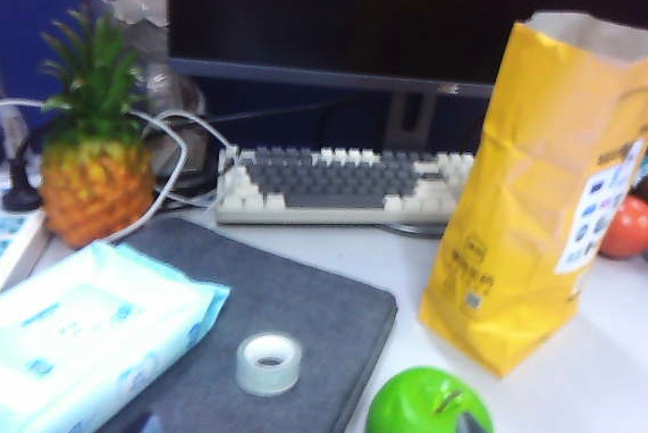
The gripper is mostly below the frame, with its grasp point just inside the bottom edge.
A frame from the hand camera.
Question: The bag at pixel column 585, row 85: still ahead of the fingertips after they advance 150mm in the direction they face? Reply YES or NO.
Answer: YES

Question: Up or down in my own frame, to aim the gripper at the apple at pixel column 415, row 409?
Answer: down

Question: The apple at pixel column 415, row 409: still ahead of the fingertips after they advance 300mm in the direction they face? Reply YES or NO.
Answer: NO

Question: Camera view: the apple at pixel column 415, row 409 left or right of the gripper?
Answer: right

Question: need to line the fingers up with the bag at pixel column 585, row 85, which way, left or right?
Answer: right

